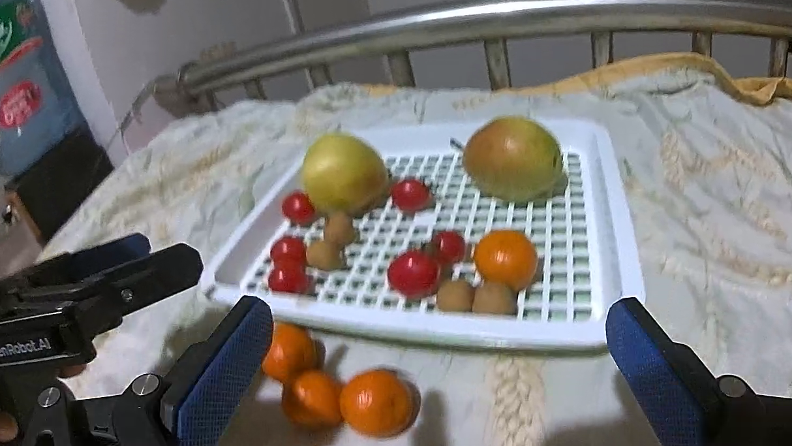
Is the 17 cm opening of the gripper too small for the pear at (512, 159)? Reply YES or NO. NO
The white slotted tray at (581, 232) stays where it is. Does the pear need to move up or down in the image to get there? Down
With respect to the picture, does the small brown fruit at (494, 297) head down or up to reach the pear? Up
